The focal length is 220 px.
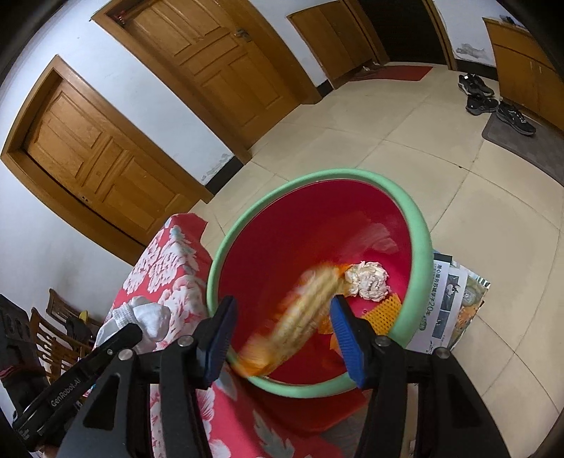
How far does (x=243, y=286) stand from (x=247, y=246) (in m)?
0.057

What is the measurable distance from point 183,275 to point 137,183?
1780mm

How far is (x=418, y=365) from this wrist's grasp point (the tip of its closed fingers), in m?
0.085

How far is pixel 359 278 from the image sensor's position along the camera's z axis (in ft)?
1.196

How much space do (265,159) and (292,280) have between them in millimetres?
1396

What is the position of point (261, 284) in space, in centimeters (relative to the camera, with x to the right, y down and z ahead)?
(-3.2, 5.9, 32.0)

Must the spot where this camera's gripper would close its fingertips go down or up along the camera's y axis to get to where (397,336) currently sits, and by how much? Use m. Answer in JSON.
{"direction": "down", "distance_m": 0.021}

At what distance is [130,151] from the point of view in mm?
1332

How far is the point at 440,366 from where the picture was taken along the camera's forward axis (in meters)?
0.055

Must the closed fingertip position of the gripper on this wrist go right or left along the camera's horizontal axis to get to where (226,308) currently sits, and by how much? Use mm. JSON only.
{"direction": "left", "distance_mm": 29}

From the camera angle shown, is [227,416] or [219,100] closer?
[227,416]

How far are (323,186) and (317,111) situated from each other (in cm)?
168.4

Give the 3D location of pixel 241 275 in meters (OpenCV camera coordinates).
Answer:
(-0.056, 0.043, 0.295)

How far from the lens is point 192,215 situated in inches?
18.60

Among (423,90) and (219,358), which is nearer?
(219,358)

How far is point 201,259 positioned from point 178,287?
0.105 m

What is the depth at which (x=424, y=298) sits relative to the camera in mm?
116

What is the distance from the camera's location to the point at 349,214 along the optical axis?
279 mm

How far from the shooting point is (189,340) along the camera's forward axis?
7.4cm

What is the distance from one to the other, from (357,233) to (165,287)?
0.299 meters

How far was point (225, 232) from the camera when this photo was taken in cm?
133.7

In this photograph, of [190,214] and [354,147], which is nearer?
[190,214]

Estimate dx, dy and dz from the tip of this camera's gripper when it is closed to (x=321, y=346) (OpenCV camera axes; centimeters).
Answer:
(6.9, 14.7, 22.8)

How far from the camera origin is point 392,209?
18.4 centimetres

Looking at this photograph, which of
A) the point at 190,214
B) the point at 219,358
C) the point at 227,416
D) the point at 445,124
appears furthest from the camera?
the point at 445,124

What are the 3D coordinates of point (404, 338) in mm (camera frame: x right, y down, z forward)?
(78, 60, 114)

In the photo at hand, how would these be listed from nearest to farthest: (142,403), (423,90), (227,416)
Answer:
(142,403) → (227,416) → (423,90)
